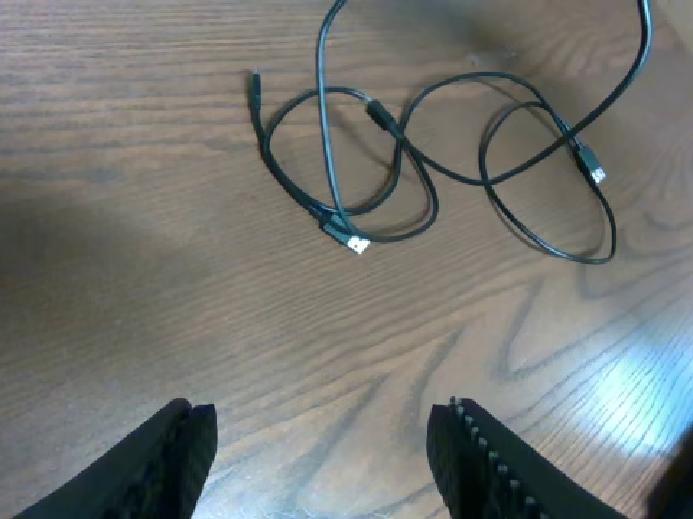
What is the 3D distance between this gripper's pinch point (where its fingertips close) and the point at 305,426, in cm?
19.2

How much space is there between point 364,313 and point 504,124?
272mm

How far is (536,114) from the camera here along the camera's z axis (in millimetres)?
509

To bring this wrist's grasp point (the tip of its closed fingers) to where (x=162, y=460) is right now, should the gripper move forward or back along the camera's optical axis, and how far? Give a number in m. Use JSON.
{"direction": "back", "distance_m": 0.019}

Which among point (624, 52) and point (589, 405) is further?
point (624, 52)

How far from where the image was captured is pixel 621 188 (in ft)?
1.754

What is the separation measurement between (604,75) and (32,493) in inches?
28.15

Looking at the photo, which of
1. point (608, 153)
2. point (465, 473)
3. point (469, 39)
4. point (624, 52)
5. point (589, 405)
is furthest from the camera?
point (624, 52)

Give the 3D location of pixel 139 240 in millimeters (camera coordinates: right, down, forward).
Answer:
(-121, -11, 267)

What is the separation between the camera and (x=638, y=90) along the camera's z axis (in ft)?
2.121

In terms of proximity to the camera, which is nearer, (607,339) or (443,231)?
(443,231)

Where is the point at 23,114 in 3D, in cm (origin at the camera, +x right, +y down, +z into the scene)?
(-18.6, -8.4, 26.0)

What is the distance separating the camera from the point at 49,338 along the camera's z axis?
22.8cm

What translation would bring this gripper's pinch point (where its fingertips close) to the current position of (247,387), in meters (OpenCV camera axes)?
(-0.052, 0.040, 0.172)

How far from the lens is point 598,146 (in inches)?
21.40

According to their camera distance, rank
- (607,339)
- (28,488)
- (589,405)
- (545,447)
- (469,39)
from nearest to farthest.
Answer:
(28,488) < (545,447) < (589,405) < (607,339) < (469,39)

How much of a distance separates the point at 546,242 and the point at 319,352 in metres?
0.253

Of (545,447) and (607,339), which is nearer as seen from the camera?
(545,447)

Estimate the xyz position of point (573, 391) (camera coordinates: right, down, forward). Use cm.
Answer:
(18.4, 10.8, 38.8)

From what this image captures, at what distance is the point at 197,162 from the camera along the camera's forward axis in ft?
0.988

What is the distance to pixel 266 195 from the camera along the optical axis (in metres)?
0.317

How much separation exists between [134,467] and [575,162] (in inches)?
21.16

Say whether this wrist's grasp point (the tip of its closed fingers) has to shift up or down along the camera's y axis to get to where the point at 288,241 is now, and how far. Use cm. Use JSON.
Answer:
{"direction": "up", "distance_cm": 4.6}

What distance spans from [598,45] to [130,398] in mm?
703

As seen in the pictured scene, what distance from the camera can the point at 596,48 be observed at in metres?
0.636

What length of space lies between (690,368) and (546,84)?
0.333 meters

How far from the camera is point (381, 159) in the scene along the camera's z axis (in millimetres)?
380
